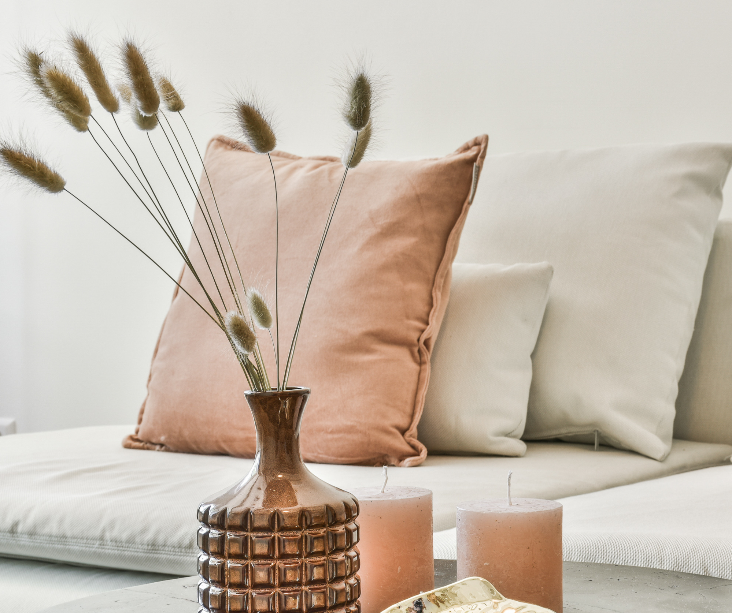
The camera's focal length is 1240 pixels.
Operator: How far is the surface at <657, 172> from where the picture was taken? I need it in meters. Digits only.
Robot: 2.10
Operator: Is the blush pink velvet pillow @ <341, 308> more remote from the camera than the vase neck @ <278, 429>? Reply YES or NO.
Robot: YES.
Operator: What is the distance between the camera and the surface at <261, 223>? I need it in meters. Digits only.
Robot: 2.11
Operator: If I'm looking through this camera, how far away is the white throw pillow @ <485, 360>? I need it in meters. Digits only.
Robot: 2.01
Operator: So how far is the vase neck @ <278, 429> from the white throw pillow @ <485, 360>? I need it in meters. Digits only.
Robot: 1.01
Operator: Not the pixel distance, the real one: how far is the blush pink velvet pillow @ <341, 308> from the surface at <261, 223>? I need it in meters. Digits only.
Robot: 0.27
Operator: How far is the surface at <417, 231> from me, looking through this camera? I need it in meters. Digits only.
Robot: 1.98
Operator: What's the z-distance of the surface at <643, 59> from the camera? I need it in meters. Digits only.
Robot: 2.50
